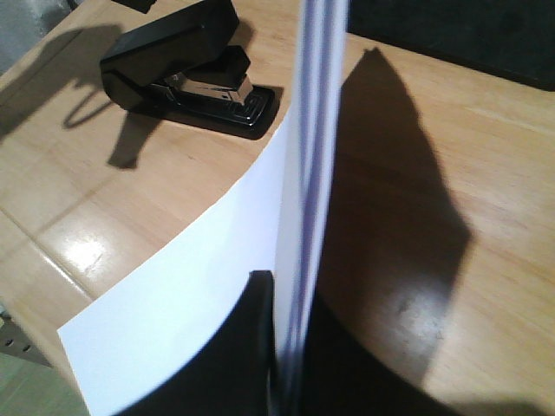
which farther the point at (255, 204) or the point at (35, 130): The point at (35, 130).
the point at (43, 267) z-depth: 285 mm.
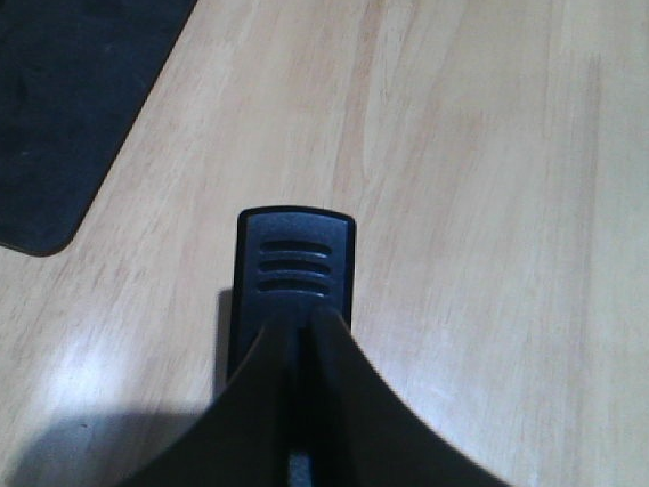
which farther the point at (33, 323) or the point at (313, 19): The point at (313, 19).
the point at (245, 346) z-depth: 143 mm.
